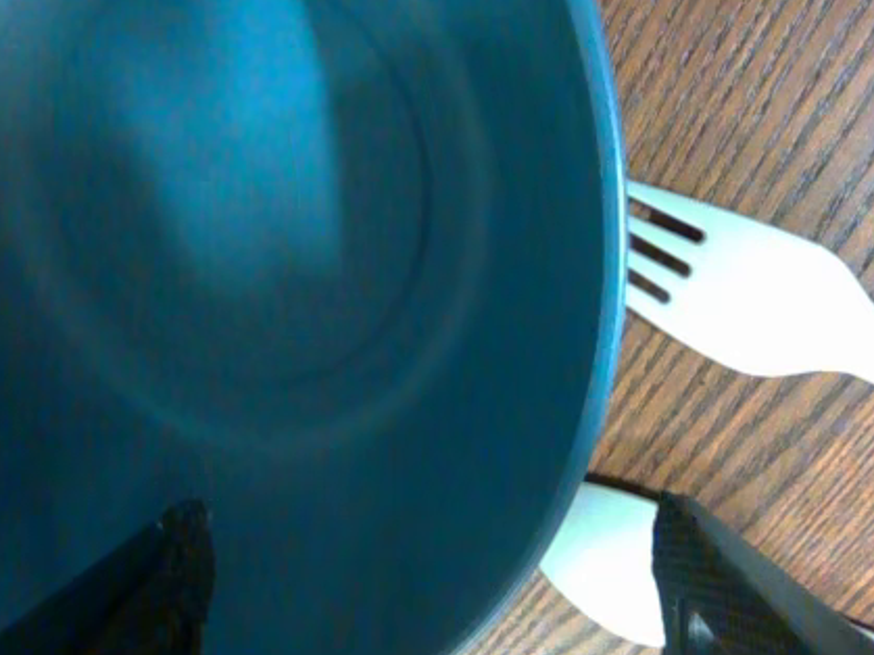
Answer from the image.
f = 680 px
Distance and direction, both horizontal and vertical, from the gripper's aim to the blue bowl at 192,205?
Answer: 5.0 cm to the left; 2.5 cm up
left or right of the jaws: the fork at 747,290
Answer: right
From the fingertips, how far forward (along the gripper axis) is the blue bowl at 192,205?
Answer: 7.2 cm
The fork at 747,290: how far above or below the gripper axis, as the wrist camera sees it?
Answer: 2.2 cm up
